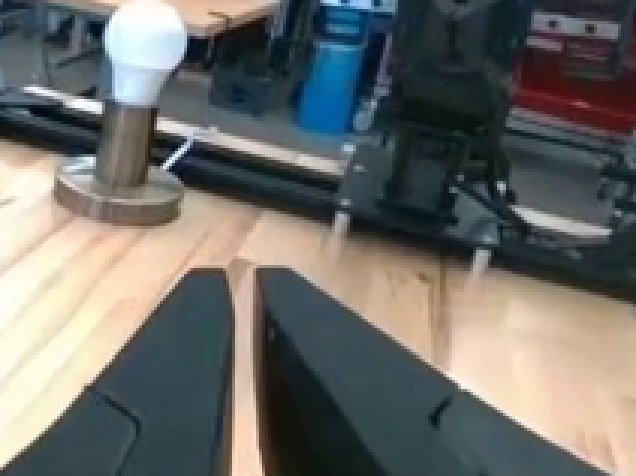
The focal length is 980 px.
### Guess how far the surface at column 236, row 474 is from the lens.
roughly 439 mm

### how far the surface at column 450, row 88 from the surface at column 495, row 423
roughly 673 mm

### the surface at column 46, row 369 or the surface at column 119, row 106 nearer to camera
the surface at column 46, row 369

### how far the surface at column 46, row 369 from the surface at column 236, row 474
roughly 112 mm

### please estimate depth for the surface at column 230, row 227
roughly 719 mm

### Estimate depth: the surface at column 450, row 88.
roughly 731 mm

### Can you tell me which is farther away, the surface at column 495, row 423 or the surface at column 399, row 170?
the surface at column 399, row 170

